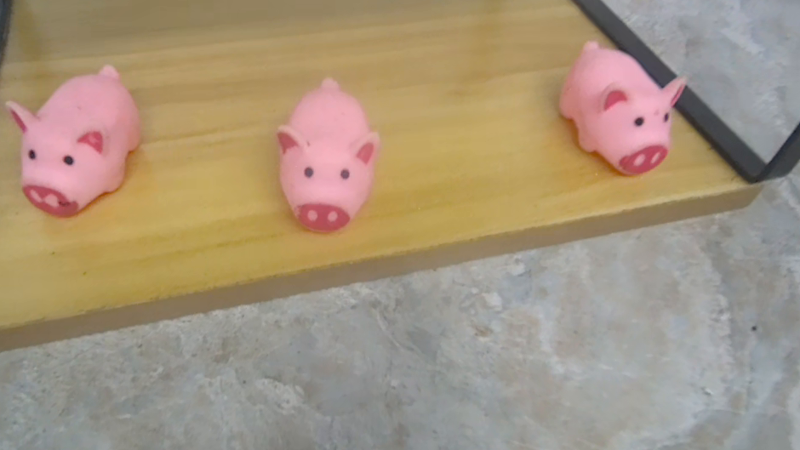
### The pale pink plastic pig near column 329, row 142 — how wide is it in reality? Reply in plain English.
Just about 0.034 m.

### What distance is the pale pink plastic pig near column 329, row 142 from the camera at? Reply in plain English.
The camera is 0.180 m from the pale pink plastic pig near column 329, row 142.

